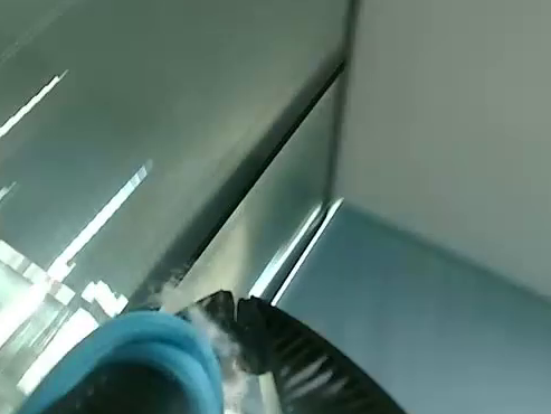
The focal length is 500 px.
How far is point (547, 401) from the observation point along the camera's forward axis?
1468 millimetres

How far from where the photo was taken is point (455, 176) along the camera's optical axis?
1423 mm

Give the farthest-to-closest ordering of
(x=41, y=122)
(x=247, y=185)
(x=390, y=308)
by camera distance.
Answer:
(x=390, y=308), (x=247, y=185), (x=41, y=122)

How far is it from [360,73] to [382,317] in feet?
2.707

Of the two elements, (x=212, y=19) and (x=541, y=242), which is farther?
(x=541, y=242)

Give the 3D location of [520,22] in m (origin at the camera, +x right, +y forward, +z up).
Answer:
(0.478, 1.016, 0.358)

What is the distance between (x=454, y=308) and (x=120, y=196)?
1.219 m

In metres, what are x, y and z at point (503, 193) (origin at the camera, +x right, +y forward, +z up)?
(0.609, 1.368, 0.036)

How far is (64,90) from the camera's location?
0.688m

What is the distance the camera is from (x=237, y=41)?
93.4 cm

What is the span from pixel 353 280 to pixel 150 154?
1088 millimetres

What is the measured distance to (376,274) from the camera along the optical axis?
5.837 feet

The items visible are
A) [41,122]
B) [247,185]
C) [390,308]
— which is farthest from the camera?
[390,308]

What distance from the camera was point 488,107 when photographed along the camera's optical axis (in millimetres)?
1202

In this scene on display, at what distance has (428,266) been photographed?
5.734 ft

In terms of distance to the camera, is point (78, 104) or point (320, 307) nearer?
point (78, 104)

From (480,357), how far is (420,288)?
28.2cm

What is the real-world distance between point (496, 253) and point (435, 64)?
673 millimetres

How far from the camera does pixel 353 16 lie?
1.237 meters

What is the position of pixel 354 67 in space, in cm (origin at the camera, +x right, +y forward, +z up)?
(20.7, 134.0, 36.2)

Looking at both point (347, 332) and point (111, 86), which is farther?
point (347, 332)

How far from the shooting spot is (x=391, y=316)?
5.592 ft

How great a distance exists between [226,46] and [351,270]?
3.580 ft
